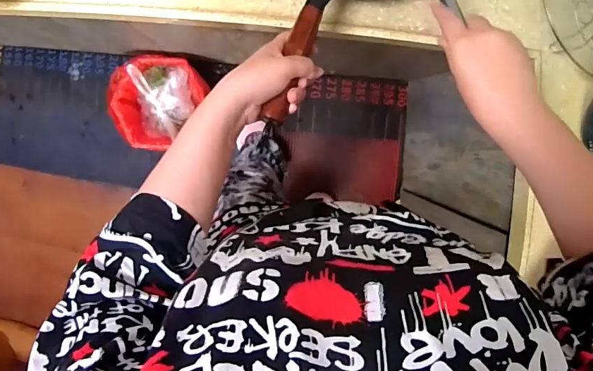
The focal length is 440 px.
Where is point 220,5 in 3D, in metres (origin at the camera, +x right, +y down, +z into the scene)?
(-0.113, -0.252, 0.580)

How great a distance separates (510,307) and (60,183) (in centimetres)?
157.9

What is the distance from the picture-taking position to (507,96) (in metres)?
0.351

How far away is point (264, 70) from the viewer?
1.473 ft

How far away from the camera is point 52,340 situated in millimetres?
310

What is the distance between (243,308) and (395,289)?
0.110 m

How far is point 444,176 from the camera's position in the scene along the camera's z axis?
3.710 ft

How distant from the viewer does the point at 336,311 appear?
0.288m

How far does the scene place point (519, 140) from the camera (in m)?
0.356

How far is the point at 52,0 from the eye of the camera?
1.833 ft

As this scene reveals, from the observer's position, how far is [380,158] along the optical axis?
1.550 m

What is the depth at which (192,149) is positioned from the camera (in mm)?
421

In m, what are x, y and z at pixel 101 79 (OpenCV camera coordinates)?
(-0.678, -0.327, 1.361)

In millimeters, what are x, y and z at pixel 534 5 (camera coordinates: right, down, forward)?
(417, -302, 634)
